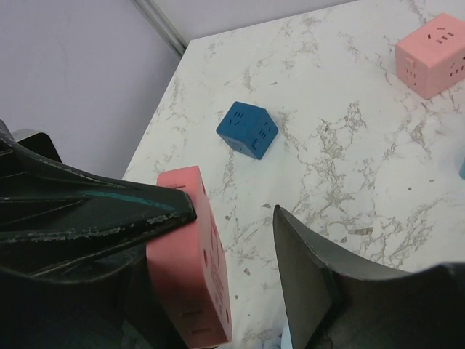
Operator: If the pink plug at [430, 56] and the red plug adapter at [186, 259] swapped places, would the pink plug end up farther from the camera than it is now?
Robot: no
Operator: Suppose scene points in front of the lens get negative z values. Which object's z is the minimum of the two, the blue cube at [248, 129] or the red plug adapter?
Robot: the blue cube
Operator: In image coordinates where x increases rightward, what sign, positive or negative, does the horizontal displacement from the pink plug to the blue cube at [248, 129] have?
Robot: negative
Operator: If you're looking at the pink plug in the image and want to look at the red plug adapter next, which way do you shift your gaze, left or right?
Robot: left
Operator: If the image is revealed gradually from the bottom up, which of the red plug adapter or the pink plug appears first?
Robot: the red plug adapter
